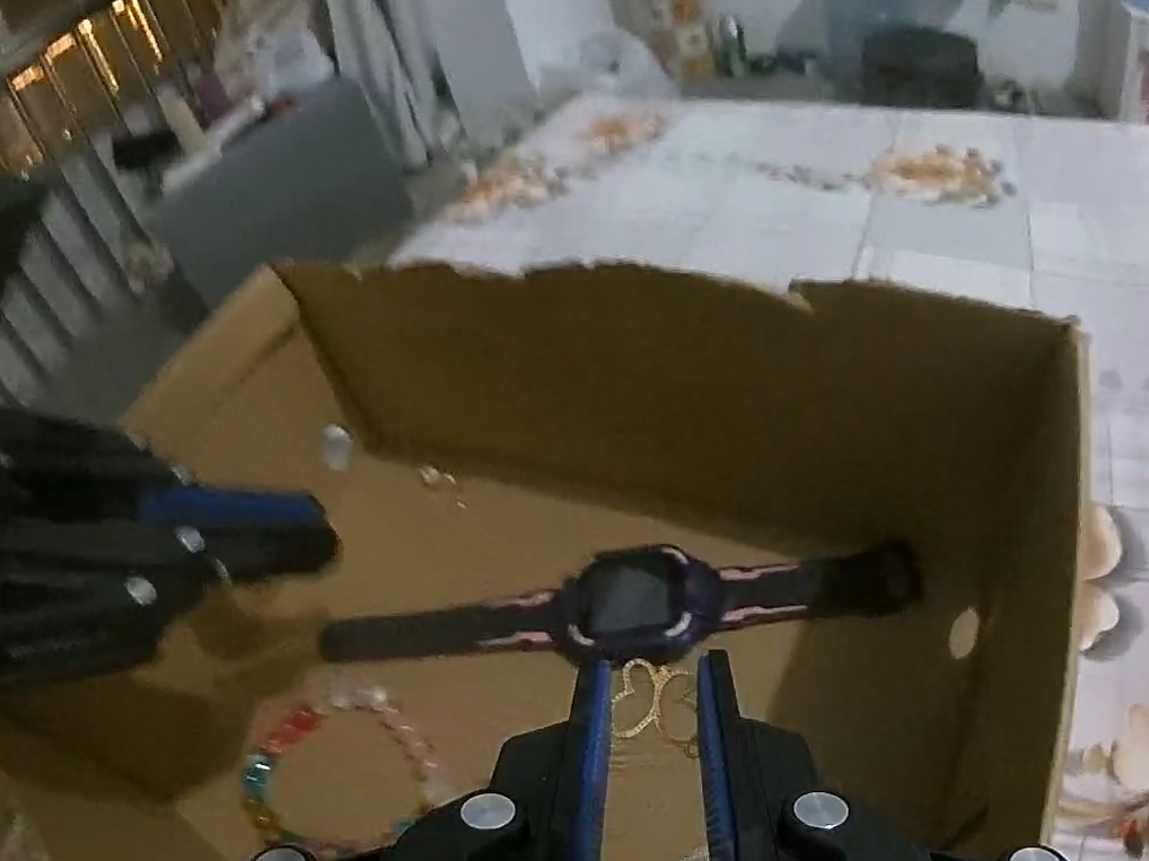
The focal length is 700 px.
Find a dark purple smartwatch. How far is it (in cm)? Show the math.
Pixel: (652, 605)
Endpoints: (620, 551), (622, 661)
Apparent size = √((622 - 620)² + (661 - 551)²) = 110 px
Real size ≈ 3.9 cm
Distance = focal length · real size / apparent size = 700 · 3.9 / 110 = 24.8 cm
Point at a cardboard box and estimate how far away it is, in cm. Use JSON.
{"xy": [596, 406], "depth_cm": 24.4}
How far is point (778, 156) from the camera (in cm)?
45.2
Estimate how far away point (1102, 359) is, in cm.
27.6
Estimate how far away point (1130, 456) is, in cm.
24.1
